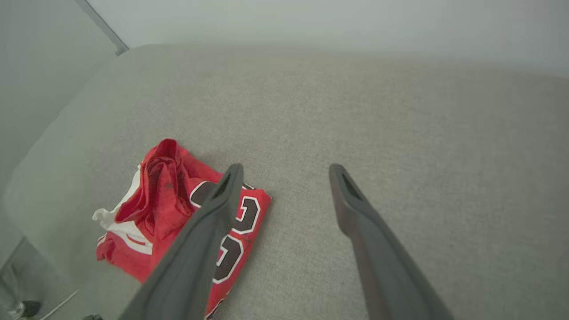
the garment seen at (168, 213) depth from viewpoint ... 21.0 cm
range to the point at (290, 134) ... 30.1 cm
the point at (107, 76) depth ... 54.2 cm
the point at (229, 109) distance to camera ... 35.6 cm
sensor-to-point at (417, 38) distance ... 43.8 cm
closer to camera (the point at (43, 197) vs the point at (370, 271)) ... the point at (370, 271)
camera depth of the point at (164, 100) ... 41.2 cm
